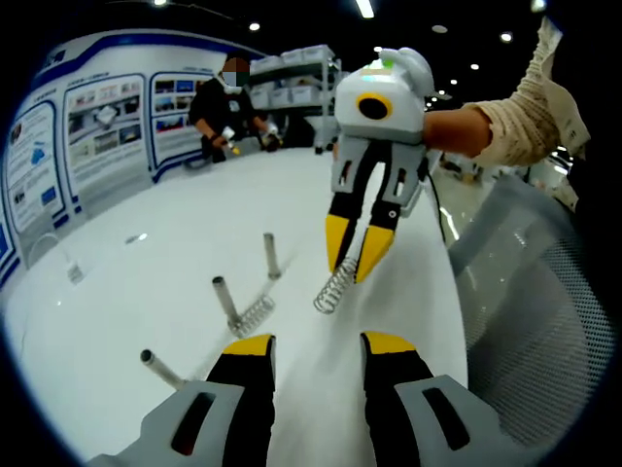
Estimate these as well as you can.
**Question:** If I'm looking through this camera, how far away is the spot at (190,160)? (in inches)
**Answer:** 79.5 inches

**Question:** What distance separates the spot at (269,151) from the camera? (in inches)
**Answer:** 58.6 inches

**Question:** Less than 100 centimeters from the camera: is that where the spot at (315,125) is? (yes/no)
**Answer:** No

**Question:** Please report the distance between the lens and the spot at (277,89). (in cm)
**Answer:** 210.7 centimeters

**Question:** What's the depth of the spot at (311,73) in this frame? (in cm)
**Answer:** 207.1 centimeters

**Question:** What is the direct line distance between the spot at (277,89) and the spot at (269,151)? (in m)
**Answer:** 1.357 meters

